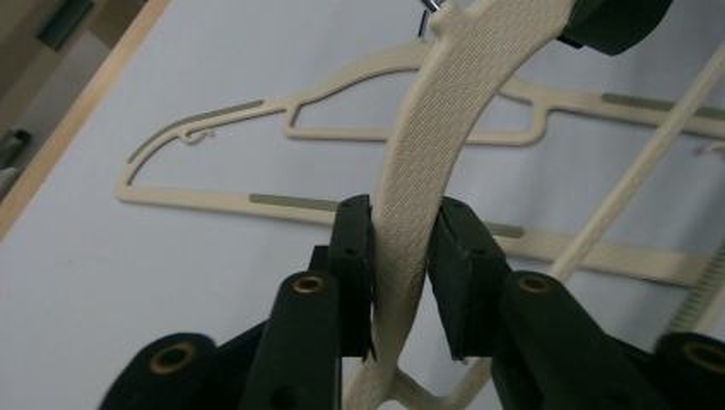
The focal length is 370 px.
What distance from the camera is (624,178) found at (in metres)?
0.143

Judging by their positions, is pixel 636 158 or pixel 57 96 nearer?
pixel 636 158

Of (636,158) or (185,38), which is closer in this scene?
(636,158)

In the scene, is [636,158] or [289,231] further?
[289,231]

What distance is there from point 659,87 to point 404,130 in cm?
15.8

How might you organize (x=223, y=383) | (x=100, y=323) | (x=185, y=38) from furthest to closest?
(x=185, y=38) → (x=100, y=323) → (x=223, y=383)

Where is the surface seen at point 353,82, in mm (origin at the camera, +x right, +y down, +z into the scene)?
(-6, -78, 236)

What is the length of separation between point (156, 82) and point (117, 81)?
0.194ft

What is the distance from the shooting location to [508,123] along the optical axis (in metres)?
0.186

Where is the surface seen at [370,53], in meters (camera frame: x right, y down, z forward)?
(0.005, -0.100, 0.244)

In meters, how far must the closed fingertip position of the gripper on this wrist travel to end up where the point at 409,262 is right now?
0.025

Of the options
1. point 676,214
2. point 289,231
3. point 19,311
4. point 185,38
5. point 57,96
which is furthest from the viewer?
point 57,96

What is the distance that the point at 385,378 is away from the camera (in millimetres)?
93

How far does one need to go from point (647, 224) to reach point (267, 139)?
0.680 feet

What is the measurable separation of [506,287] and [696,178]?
13.5 centimetres

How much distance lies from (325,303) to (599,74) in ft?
0.612

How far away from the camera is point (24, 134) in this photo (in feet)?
5.539

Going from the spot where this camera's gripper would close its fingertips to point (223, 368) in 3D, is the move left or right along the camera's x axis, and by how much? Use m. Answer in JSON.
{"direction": "left", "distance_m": 0.033}

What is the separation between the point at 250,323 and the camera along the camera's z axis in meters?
0.189

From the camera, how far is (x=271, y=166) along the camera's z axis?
0.232 meters

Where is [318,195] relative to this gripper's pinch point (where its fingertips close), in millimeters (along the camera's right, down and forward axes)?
(-34, -13, 95)

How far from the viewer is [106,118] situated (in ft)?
1.073

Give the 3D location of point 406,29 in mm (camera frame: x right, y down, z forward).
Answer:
(28, -115, 242)

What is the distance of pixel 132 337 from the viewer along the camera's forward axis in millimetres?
213

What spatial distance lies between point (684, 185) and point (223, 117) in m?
0.264

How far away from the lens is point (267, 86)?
26.7 cm

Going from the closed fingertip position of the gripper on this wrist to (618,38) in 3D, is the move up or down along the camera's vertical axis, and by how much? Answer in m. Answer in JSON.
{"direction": "up", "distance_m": 0.044}
